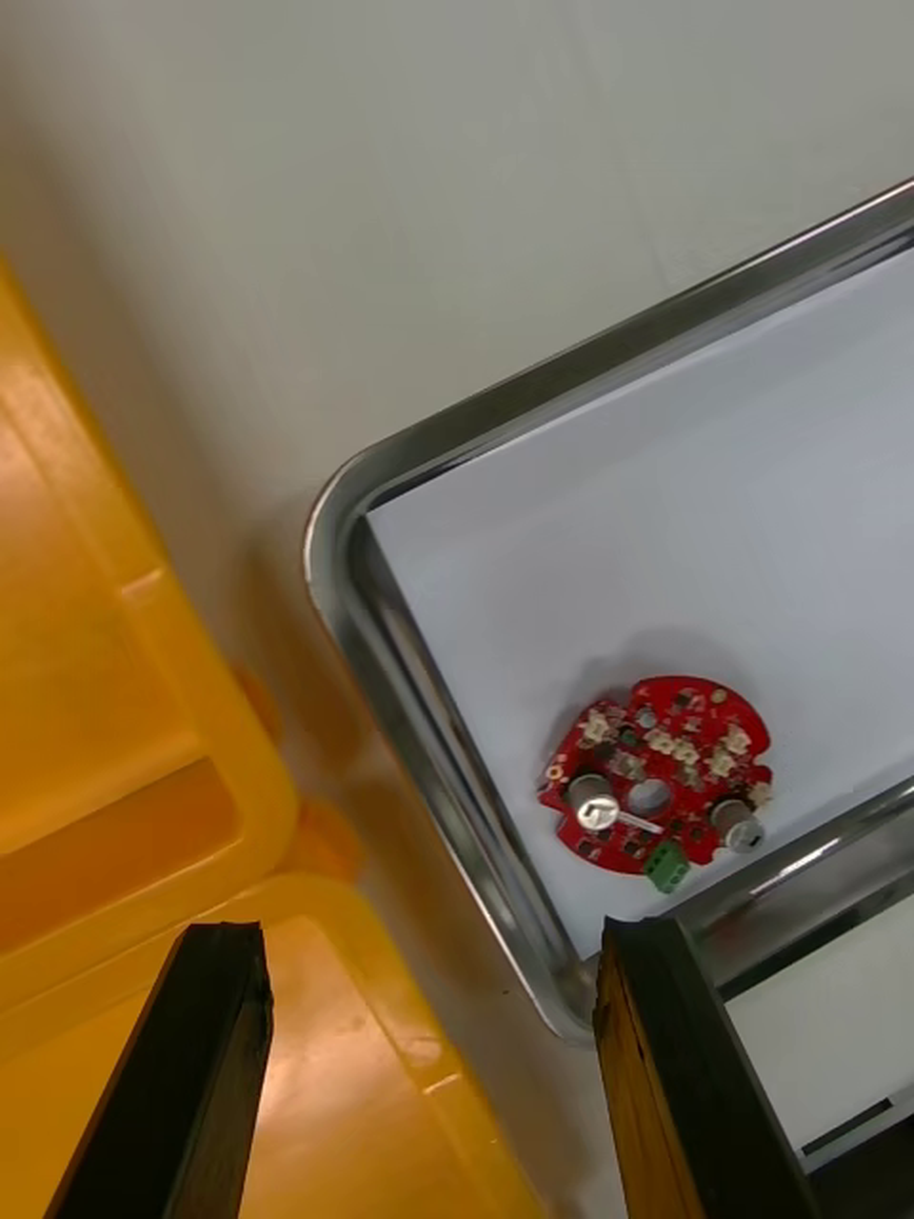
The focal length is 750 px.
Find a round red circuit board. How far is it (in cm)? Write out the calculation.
Location: (699, 747)
Edges: (581, 856), (734, 692)
Size in pixels = sqrt((734 - 581)**2 + (856 - 692)**2) = 224 px
Real size ~ 9.0 cm
Depth = focal length * real size / size in pixels = 750 * 9.0 / 224 = 30.1 cm
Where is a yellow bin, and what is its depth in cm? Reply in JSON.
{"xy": [113, 709], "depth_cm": 26.4}
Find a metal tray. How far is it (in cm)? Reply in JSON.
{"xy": [772, 911], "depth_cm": 31.1}
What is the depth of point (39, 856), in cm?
25.8
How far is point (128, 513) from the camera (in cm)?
18.9
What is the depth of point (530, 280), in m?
0.261
